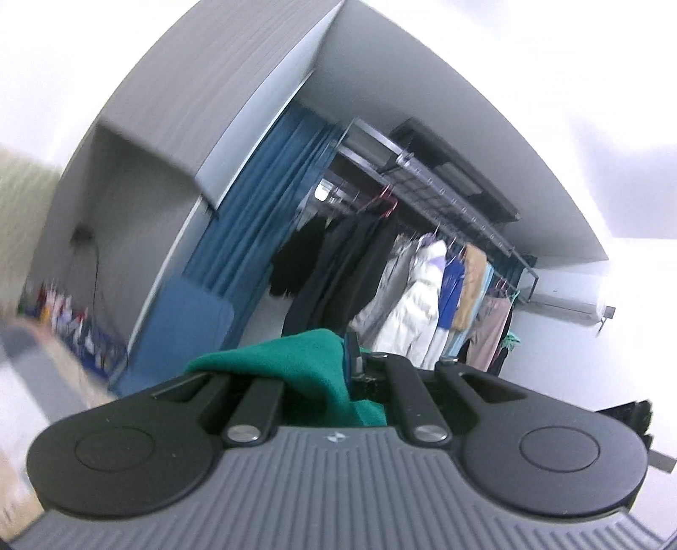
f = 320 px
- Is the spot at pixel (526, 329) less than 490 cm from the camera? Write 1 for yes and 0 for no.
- 1
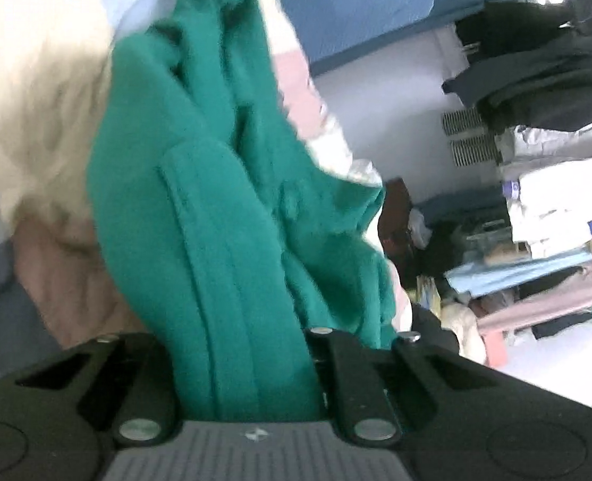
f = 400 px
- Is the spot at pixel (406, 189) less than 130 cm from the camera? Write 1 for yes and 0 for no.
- 0
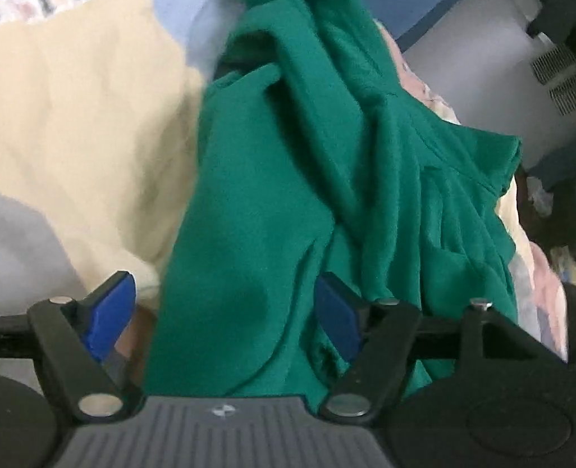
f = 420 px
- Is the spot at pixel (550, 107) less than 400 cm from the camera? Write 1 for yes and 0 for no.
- 1
